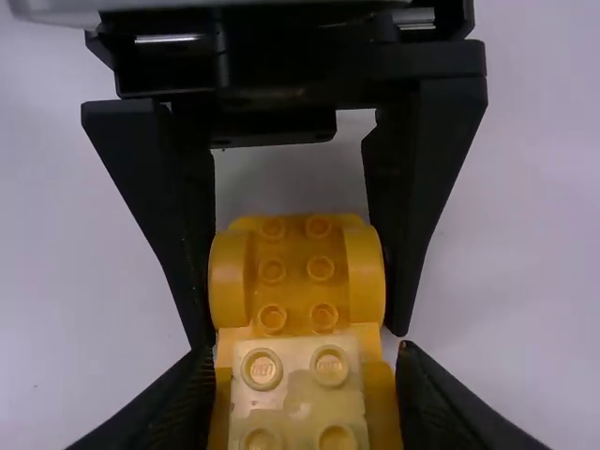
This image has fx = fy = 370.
Relative move from jaws to the pale brick at <297, 394> in cm?

Left by 0.2 cm, down by 0.3 cm, back by 0.7 cm.

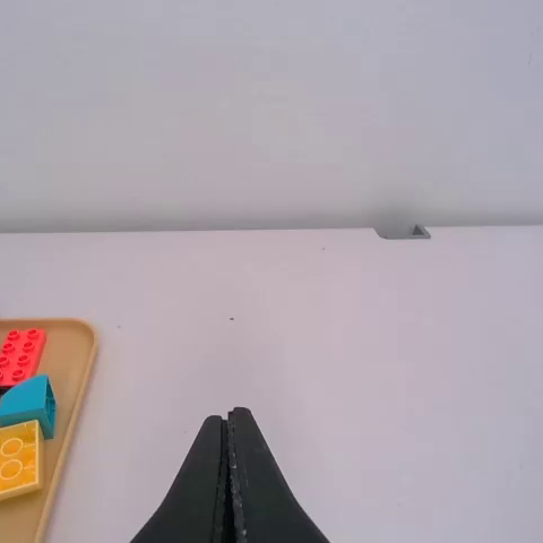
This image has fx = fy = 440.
Relative move from jaws to the yellow block at <10, 462>?
1. left by 13.2 cm, up by 14.7 cm, forward by 12.0 cm
2. right by 13.2 cm, up by 14.7 cm, forward by 12.0 cm
3. right by 13.2 cm, down by 14.7 cm, forward by 12.0 cm
4. left by 13.2 cm, down by 14.7 cm, forward by 12.0 cm

4

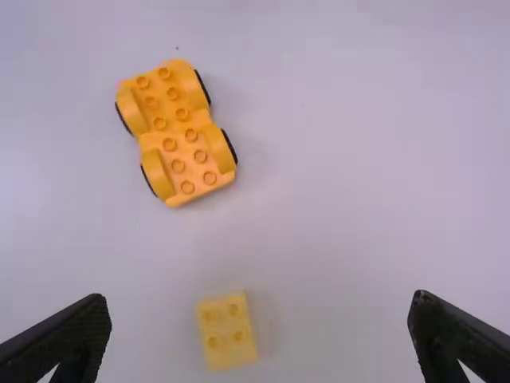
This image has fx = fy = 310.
Relative move from jaws to the yellow two-by-two block at <227, 330>?
1. left by 1.9 cm, down by 8.9 cm, forward by 6.8 cm
2. left by 1.9 cm, up by 8.9 cm, forward by 6.8 cm

1

